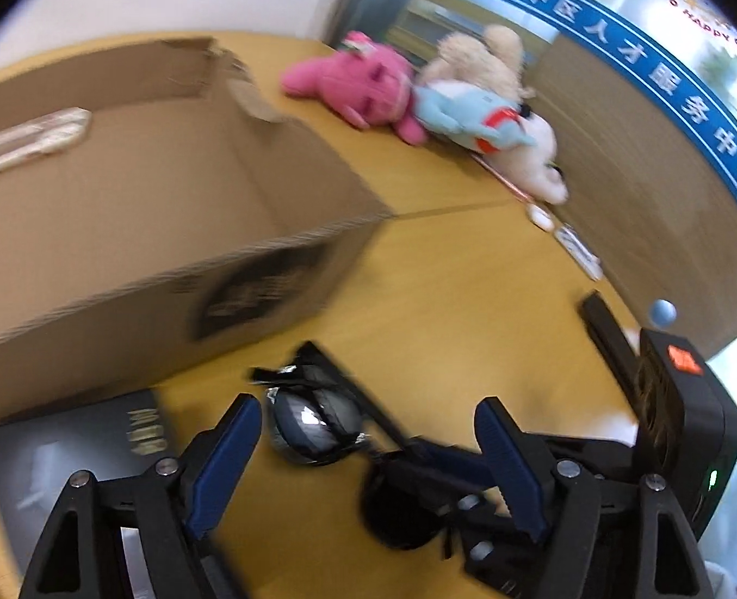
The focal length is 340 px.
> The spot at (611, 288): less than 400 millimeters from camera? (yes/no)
No.
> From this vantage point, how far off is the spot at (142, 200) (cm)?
19.6 centimeters.
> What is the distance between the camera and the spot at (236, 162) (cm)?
26.1 centimeters.
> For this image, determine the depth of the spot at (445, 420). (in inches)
8.1 inches.
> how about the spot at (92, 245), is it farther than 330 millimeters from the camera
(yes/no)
No.
